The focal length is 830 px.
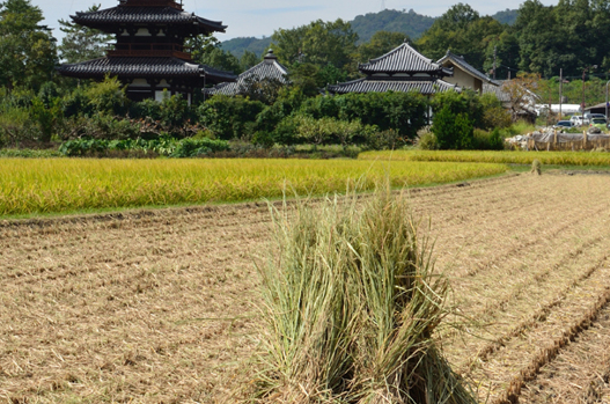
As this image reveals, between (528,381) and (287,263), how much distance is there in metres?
2.20

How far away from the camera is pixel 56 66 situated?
147ft

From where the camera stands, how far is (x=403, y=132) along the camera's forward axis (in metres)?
39.0

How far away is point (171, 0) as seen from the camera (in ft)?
132

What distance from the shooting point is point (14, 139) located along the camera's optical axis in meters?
33.0

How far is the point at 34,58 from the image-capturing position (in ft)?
146

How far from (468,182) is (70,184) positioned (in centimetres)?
1310

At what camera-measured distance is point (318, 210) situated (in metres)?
3.71

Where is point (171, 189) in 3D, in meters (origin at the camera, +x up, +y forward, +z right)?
(0.23, 14.79, -2.39)

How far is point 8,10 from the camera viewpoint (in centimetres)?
4678

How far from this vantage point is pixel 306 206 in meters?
3.60

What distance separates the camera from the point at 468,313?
264 inches

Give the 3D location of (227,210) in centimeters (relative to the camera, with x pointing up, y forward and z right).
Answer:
(-14, 1428, -134)

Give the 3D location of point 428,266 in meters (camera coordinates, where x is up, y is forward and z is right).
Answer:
(-0.27, 3.56, 0.52)

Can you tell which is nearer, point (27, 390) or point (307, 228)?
point (307, 228)

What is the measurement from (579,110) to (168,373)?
76156 mm

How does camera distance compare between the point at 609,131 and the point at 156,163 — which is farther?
the point at 609,131

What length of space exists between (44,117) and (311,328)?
31498 millimetres

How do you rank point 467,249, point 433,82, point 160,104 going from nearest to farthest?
point 467,249, point 160,104, point 433,82

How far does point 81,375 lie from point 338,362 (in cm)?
206

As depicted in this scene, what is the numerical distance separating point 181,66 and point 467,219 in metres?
26.4

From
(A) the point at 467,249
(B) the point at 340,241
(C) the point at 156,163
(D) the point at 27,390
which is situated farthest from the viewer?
(C) the point at 156,163

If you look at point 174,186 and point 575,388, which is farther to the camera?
point 174,186
